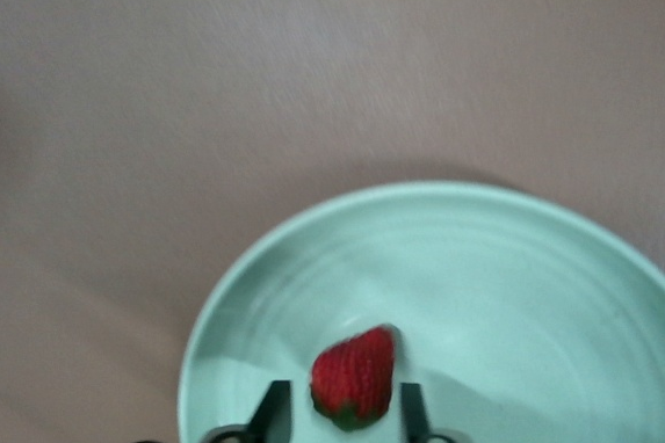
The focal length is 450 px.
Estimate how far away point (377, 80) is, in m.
0.16
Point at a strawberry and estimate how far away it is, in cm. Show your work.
Location: (352, 371)
Opposite edges: (350, 429), (354, 337)
Apparent span = √((354 − 350)² + (429 − 337)²) = 92 px
True span ≈ 2.9 cm
Distance = focal length × true span ÷ apparent span = 450 × 2.9 ÷ 92 = 14.2 cm
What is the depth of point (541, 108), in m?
0.15
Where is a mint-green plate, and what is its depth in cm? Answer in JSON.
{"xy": [550, 342], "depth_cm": 16.4}
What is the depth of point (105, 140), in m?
0.19
